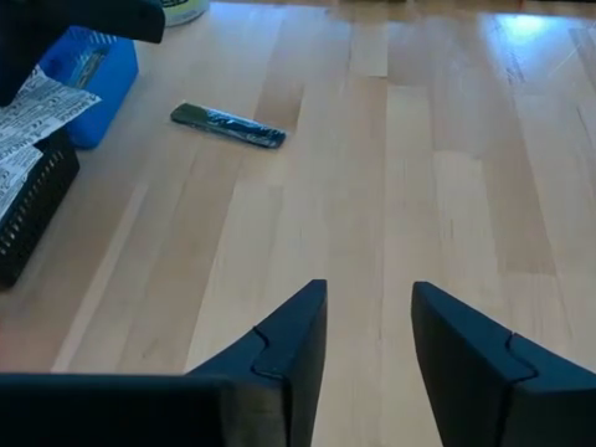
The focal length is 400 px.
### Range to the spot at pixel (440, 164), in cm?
38.1 centimetres

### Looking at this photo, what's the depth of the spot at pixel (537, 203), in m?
0.349 metres

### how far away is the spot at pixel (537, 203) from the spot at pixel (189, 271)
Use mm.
312 millimetres

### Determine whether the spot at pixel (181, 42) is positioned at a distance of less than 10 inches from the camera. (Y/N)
N

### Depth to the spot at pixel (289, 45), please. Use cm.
50.4 centimetres

